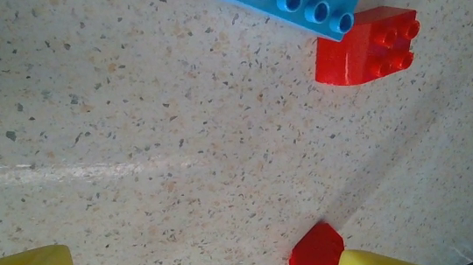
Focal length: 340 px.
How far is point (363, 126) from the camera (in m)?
0.224
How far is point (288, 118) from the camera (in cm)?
19.1
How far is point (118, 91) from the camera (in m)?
0.142
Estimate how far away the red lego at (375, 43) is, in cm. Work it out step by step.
Physical size: about 5.2 cm
Edges: (315, 62), (417, 30)
Size in pixels = sqrt((417 - 315)^2 + (62 - 30)^2) = 107 px
Distance from the camera = focal length * physical size / size in pixels = 340 * 5.2 / 107 = 16.5 cm
